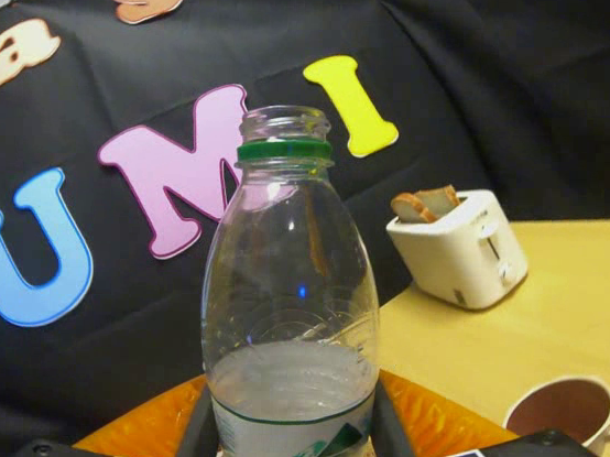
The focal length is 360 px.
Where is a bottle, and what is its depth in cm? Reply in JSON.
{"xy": [290, 309], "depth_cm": 9.9}
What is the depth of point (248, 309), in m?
0.100
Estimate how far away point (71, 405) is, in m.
0.556
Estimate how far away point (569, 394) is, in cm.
15.3
